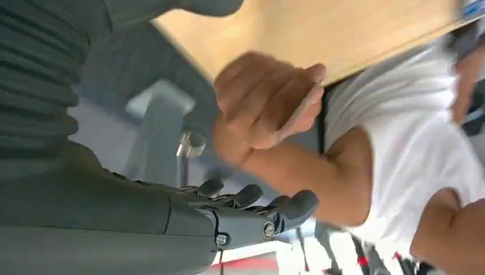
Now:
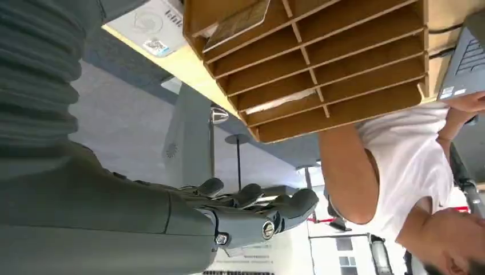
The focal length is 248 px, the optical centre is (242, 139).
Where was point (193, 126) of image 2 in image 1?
[160, 147]
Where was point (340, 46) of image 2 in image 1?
out of view
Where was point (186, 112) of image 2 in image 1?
[152, 130]
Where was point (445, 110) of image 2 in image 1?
[454, 77]
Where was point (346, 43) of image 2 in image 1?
out of view
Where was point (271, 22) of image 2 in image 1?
out of view
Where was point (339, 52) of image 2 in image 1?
out of view
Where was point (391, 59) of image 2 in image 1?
out of view
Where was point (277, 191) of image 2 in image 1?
hidden
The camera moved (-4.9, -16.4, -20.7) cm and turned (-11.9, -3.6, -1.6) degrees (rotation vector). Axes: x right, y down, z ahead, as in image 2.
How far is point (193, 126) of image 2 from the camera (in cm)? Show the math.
In image 1: (160, 147)
Lens distortion: small
Corrected for the turn = (160, 147) rotated by (11.9, 3.6, 1.6) degrees = (176, 93)
Parallax in y = 93 − 126 = -33 px
Pixels from centre = 93 − 139 = -46 px
Depth = (focal length × move down − pixels from centre × move ahead) ÷ parallax = (248 × (-16.4) − (-46) × (-20.7)) ÷ (-33) = (-4067.2 − 952.2) ÷ (-33) = -5019.4 ÷ (-33) = 152.1 cm
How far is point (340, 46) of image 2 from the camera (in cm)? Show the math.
In image 1: out of view, so can't triangulate
Depth by eye ≈ 24.5 cm
